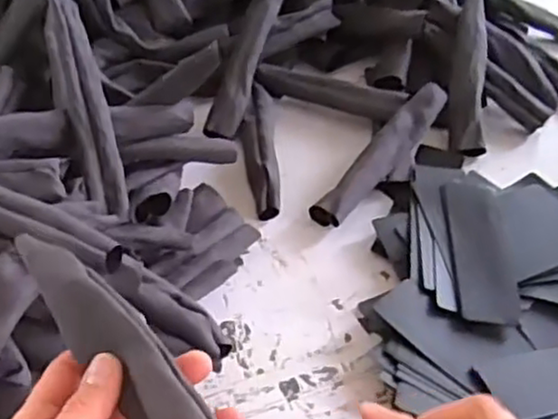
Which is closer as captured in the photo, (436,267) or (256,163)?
(436,267)

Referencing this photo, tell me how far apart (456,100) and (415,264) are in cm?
22.1

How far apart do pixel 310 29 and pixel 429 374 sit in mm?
403

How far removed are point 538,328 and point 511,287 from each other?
3.7cm

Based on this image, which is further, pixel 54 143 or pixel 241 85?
pixel 241 85

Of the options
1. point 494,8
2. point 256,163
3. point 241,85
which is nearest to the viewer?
point 256,163

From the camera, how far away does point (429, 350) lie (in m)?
0.520

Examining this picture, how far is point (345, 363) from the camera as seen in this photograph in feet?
1.721

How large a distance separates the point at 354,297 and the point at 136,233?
0.183 metres

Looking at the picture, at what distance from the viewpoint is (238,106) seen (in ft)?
2.306

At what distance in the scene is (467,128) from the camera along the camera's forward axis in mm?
709

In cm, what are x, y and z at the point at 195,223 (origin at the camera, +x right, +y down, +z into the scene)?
(-7.1, 1.2, 58.9)

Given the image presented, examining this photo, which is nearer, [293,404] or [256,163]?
[293,404]

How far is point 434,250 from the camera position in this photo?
58.3 cm

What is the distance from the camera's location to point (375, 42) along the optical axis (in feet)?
2.506

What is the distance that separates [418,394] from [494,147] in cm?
31.5

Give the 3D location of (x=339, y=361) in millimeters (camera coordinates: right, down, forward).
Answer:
(45, 113, 526)

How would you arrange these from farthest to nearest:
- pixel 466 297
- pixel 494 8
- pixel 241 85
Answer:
1. pixel 494 8
2. pixel 241 85
3. pixel 466 297

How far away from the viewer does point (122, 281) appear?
0.454m

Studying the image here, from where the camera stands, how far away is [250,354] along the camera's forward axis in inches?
20.67

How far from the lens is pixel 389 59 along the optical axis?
29.93 inches

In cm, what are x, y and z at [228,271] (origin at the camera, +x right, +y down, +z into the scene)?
(-4.0, 4.8, 53.6)

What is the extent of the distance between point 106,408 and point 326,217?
33.4 cm
